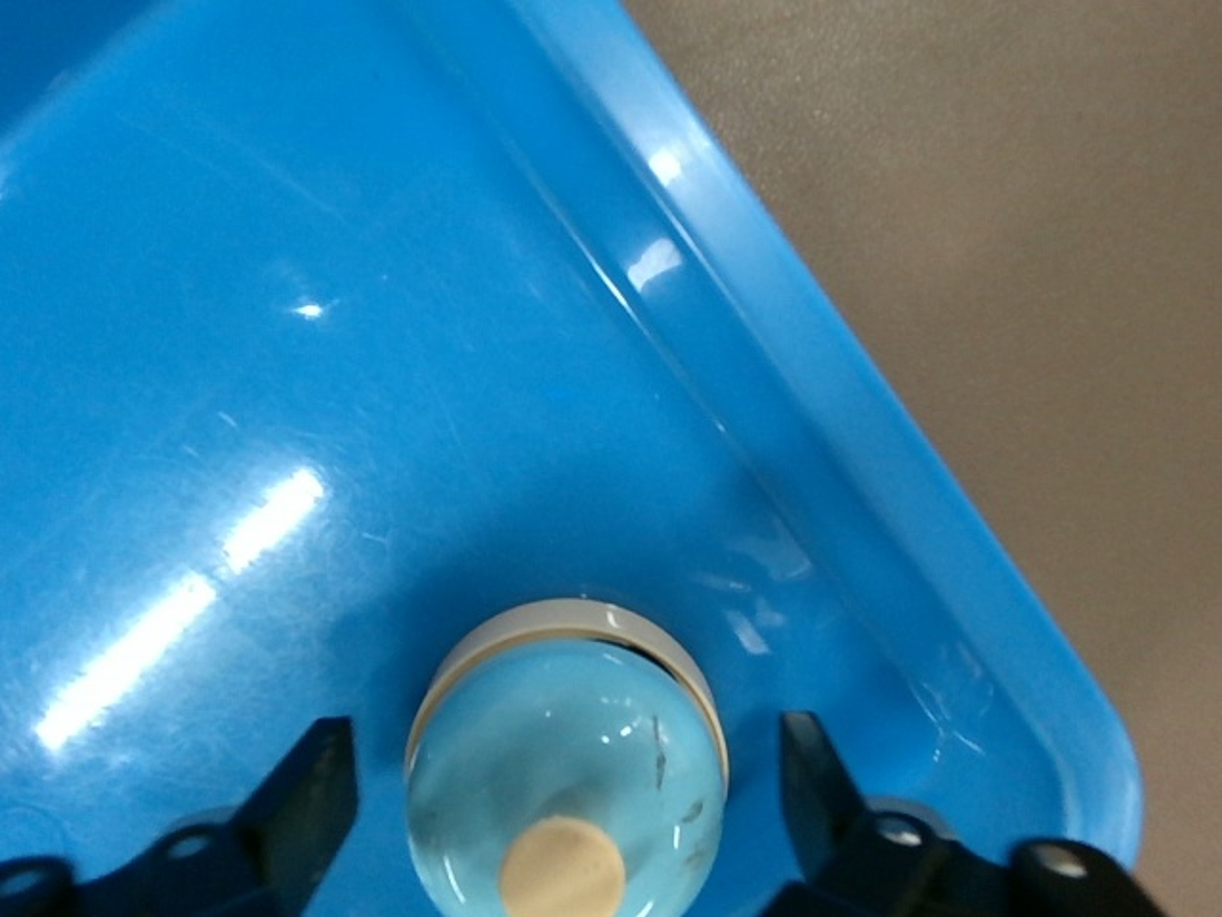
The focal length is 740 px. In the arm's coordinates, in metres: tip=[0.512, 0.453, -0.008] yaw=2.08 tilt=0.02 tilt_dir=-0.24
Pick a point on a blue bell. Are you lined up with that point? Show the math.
Blue bell: at (575, 734)
Where the gripper would land: (566, 730)
Offset right in the picture ≈ 0.003 m
Offset up in the picture ≈ 0.016 m
Picture right, in the arm's axes = (cos(yaw), sin(yaw)) = (cos(2.08), sin(2.08)) = (-0.487, 0.873)
Picture up, in the arm's axes = (-sin(yaw), cos(yaw)) = (-0.873, -0.487)
Move = offset right × picture right + offset up × picture up = 0.003 × (-0.487, 0.873) + 0.016 × (-0.873, -0.487) = (-0.015, -0.005) m
Goal = tip + move = (0.512, 0.453) + (-0.015, -0.005) = (0.497, 0.448) m
Length of the move = √((-0.015)² + (-0.005)²) = 0.016 m
Lined up (within 0.02 m)? 0.016 < 0.02, so yes
